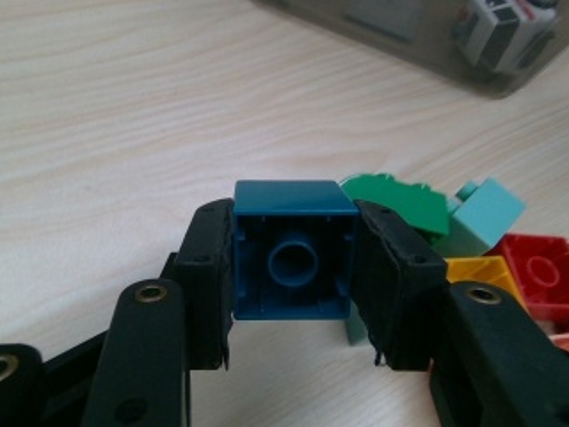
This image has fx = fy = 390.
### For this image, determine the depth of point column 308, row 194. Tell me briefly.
Roughly 10.5cm from the viewpoint.

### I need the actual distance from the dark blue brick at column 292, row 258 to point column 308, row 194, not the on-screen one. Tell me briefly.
Roughly 1.8cm in a straight line.

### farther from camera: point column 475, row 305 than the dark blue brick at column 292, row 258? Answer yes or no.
No

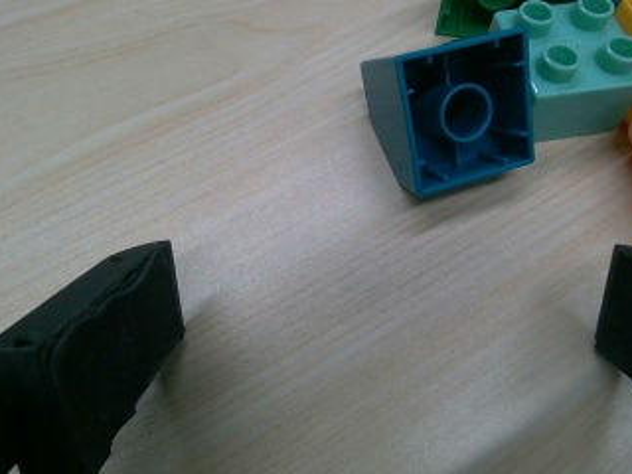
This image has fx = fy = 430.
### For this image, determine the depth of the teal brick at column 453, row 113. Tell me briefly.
Roughly 10.4cm from the viewpoint.

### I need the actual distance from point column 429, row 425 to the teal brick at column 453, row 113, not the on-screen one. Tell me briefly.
Roughly 7.3cm in a straight line.

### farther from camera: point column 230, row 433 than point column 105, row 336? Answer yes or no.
Yes

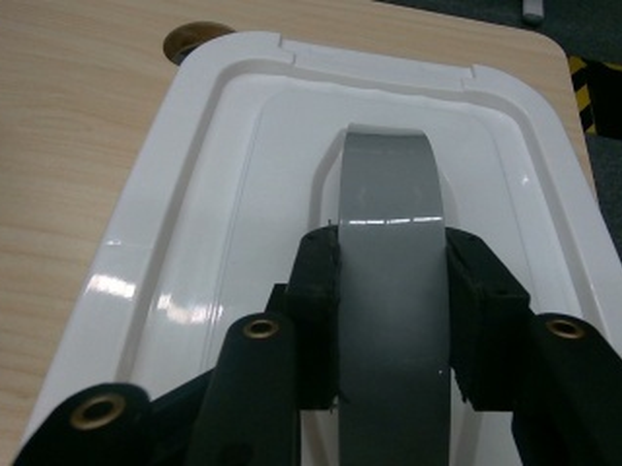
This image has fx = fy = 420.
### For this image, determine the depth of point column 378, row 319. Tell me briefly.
Roughly 8.7cm from the viewpoint.

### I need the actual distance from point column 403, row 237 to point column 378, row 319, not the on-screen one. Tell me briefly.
Roughly 1.8cm in a straight line.

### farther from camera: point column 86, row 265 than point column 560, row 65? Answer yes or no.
No

